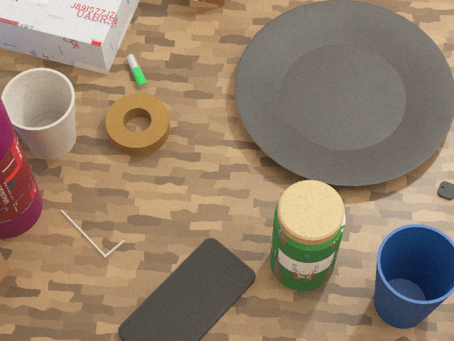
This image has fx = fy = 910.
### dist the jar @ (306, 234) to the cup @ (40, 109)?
about 14.4 inches

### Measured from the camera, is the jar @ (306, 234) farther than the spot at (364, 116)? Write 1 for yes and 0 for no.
0

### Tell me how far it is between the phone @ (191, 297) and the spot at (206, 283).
about 0.8 inches

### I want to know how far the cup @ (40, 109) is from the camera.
about 40.2 inches

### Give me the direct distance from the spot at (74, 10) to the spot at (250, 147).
about 10.1 inches

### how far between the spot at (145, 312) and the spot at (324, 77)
about 13.8 inches

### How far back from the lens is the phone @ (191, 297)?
about 36.7 inches

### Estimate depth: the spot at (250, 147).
about 40.3 inches

